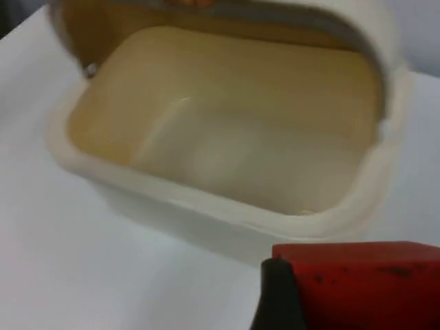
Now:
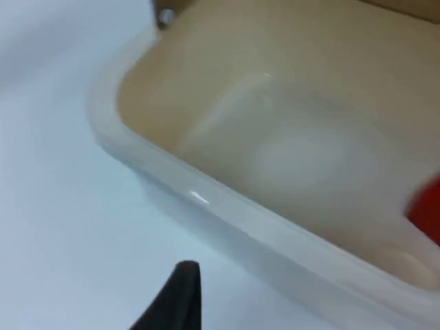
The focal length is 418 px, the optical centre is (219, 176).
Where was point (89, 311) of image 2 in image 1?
[80, 305]
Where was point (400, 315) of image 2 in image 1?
[280, 238]
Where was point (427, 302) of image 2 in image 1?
[294, 226]
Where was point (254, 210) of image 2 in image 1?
[181, 192]
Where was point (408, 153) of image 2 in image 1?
[308, 143]
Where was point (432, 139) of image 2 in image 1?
[323, 130]
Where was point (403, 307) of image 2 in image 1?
[280, 233]
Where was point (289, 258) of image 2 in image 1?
[207, 217]
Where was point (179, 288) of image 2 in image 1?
on the gripper
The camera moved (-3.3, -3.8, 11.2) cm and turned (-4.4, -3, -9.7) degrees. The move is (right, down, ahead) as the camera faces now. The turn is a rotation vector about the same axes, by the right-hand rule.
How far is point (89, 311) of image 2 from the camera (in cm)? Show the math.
Match in image 1: (80, 305)
Lens distortion: small
With the camera's turn undone = (80, 305) rotated by (4.4, 3, 9.7) degrees = (90, 247)
Shift in y = 247 - 311 = -64 px
Pixels from centre = 247 - 176 = 71 px
Depth = (focal length * move down - pixels from centre * move ahead) / shift = (418 * (-3.8) - 71 * 11.2) / (-64) = (-1588.4 - 795.2) / (-64) = -2383.6 / (-64) = 37.2 cm
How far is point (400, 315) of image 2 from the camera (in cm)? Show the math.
Match in image 1: (280, 238)
Lens distortion: small
With the camera's turn undone = (280, 238) rotated by (4.4, 3, 9.7) degrees = (293, 217)
Shift in x = 293 - 400 = -107 px
Pixels from centre = 293 - 219 = 74 px
Depth = (focal length * move right - pixels from centre * move ahead) / shift = (418 * (-3.3) - 74 * 11.2) / (-107) = (-1379.4 - 828.8) / (-107) = -2208.2 / (-107) = 20.6 cm
